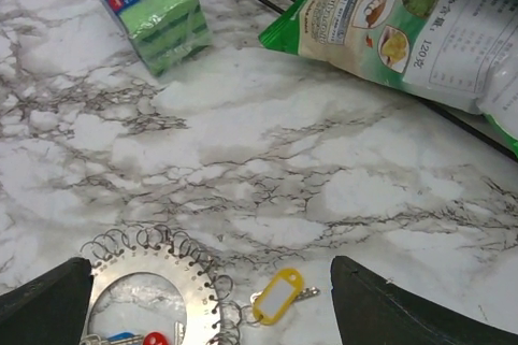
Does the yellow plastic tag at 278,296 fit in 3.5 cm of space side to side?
Yes
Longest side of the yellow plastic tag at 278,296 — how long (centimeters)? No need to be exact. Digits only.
5
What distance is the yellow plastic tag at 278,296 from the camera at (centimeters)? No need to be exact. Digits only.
33
